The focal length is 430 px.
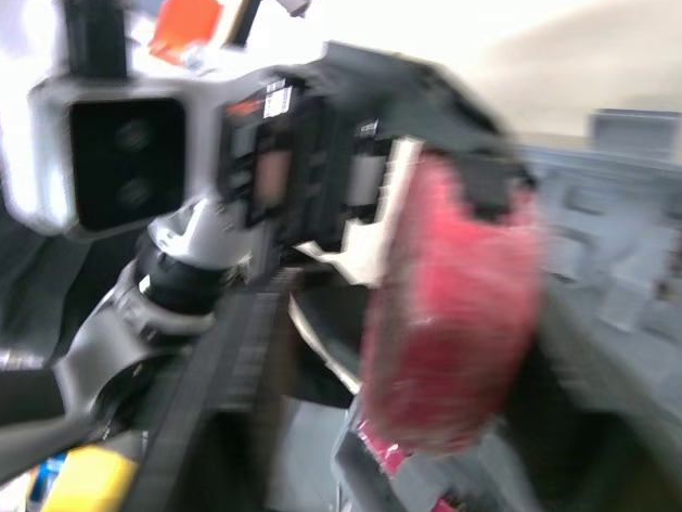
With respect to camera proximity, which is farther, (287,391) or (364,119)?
(364,119)

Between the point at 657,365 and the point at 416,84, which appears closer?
the point at 416,84

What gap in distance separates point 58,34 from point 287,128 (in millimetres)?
67

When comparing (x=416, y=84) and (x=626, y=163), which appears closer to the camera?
(x=416, y=84)

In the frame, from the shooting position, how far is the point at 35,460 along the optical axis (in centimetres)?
25.1

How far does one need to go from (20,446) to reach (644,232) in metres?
0.357

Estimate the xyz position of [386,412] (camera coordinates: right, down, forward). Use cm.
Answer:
(0.8, 2.7, 7.2)

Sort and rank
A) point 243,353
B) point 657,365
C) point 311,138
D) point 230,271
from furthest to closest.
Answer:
point 230,271
point 657,365
point 311,138
point 243,353

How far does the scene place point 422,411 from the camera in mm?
68

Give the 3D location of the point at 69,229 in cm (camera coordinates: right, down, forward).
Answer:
(-7.8, -0.8, 12.1)

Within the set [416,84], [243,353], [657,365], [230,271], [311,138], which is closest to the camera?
[243,353]

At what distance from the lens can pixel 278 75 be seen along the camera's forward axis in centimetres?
13.2

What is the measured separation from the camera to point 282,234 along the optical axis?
0.143 meters

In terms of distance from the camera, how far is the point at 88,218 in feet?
0.399

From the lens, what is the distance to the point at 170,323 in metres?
0.261

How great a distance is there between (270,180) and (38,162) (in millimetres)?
63

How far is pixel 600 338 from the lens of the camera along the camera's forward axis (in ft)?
0.649

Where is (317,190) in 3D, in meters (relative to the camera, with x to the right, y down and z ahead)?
(-0.008, -0.021, 0.137)

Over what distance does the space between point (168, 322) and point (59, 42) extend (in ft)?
0.581

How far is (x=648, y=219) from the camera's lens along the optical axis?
197 millimetres

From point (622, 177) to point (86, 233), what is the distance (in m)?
0.234

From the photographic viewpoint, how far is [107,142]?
0.383 feet

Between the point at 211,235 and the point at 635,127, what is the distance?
0.743 feet
